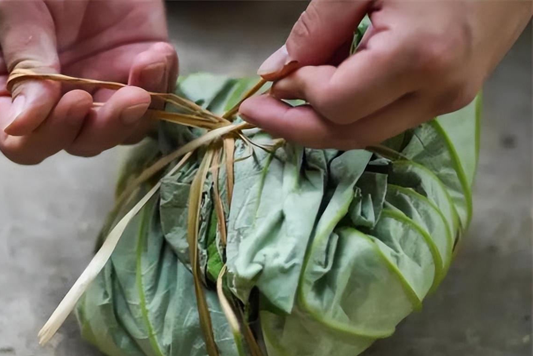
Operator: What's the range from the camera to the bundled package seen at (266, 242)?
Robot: I'd estimate 0.434 m.
